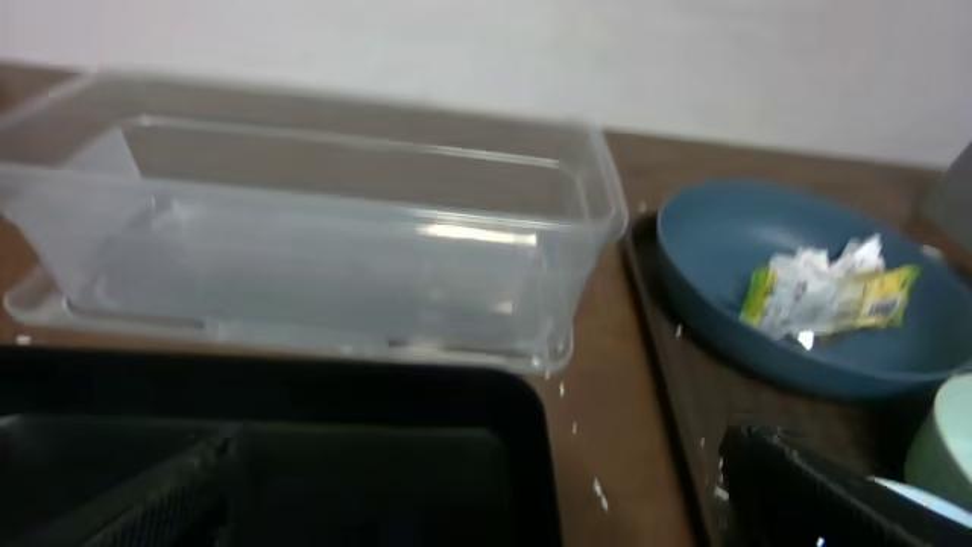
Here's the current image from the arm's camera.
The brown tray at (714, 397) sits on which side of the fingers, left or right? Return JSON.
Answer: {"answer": "right"}
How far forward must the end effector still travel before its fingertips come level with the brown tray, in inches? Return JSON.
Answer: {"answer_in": 6.2}
